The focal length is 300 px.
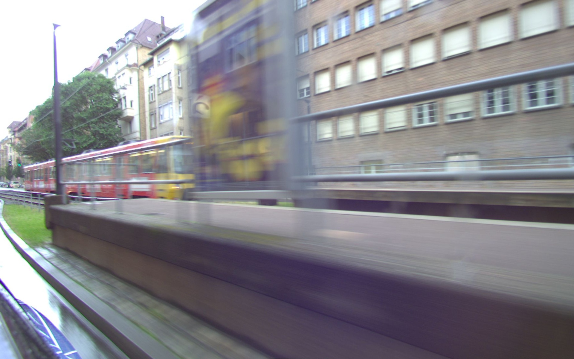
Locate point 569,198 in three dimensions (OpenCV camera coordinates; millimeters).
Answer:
(6618, 447, 6875)

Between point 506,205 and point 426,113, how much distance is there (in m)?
7.88

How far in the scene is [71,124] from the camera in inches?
1509

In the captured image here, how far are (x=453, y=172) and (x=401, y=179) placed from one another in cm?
26

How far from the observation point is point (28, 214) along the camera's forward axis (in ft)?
46.6

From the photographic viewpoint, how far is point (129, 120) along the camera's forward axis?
4298 cm

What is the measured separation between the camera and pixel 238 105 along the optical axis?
251 cm

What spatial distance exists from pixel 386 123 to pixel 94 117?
1767 inches

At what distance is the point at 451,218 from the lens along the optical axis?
320 cm

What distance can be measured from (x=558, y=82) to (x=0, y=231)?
13229mm

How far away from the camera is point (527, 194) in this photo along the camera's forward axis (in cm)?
735

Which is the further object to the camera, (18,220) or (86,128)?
(86,128)

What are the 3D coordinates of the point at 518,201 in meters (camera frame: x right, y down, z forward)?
(5.90, 0.56, 7.47)

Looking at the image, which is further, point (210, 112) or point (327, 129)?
point (210, 112)

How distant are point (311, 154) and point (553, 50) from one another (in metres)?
1.23

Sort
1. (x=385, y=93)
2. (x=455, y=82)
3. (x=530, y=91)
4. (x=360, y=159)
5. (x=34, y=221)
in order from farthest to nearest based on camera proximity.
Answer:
(x=34, y=221), (x=360, y=159), (x=385, y=93), (x=455, y=82), (x=530, y=91)

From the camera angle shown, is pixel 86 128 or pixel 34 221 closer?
pixel 34 221

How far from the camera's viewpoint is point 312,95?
2214mm

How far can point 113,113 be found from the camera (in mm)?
38951

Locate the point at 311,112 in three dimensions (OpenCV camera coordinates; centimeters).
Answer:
(19, -44, 202)

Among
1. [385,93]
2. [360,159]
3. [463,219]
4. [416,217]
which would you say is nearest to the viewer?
[385,93]

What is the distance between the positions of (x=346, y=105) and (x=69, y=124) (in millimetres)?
46852

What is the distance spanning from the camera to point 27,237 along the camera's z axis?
795cm
